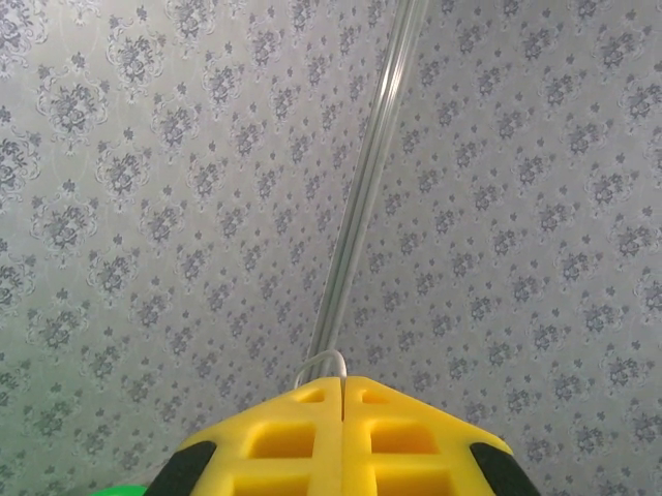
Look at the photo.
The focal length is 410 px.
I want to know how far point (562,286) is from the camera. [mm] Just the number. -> 664
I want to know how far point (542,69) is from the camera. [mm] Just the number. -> 654
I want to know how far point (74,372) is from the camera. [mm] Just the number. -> 515
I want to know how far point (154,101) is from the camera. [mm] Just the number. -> 476
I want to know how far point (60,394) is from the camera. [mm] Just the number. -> 510
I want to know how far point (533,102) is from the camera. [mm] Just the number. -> 667
